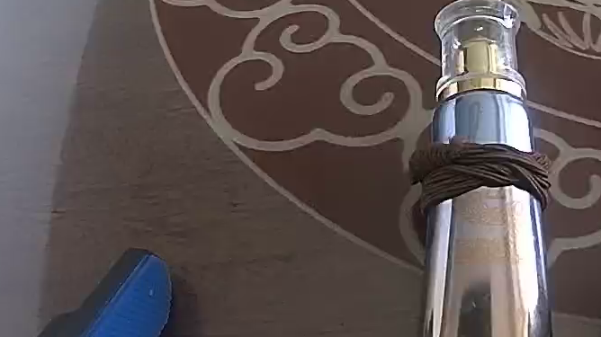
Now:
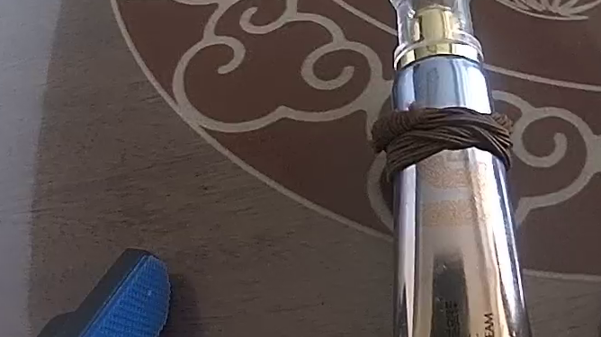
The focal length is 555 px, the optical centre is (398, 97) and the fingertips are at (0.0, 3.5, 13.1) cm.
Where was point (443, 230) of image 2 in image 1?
[474, 267]
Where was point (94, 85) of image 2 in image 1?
[127, 90]
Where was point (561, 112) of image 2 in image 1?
[599, 154]
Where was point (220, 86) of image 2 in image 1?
[256, 102]
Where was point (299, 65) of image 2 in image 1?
[337, 87]
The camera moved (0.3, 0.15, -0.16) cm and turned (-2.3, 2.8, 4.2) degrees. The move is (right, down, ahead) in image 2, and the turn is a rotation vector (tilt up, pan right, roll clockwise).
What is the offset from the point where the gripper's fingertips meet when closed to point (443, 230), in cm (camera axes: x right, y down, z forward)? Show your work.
Match in image 1: (474, 267)
Lens distortion: too large to triangulate
Depth by eye ≈ 9.9 cm
Right of the camera = (x − centre x) × depth ÷ focal length = (443 − 398) × 9.9 ÷ 555 = 0.8 cm
Down from the camera = (y − centre y) × depth ÷ focal length = (230 − 97) × 9.9 ÷ 555 = 2.4 cm
From the fingertips = (right, down, depth) − fingertips = (0.8, 2.4, 9.9) − (0.0, 3.5, 13.1) = (0.8, -1.1, -3.2) cm
If I closed now, would that point be between the fingertips? no
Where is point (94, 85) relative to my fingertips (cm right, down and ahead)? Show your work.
Match in image 1: (127, 90)
Lens distortion: too large to triangulate
Depth by eye ≈ 14.2 cm
Right of the camera ≈ -8.7 cm
Down from the camera ≈ -0.3 cm
From the fingertips = (right, down, depth) − fingertips = (-8.7, -0.3, 14.2) − (0.0, 3.5, 13.1) = (-8.7, -3.8, 1.1) cm
If I closed now, would that point be between the fingertips? no
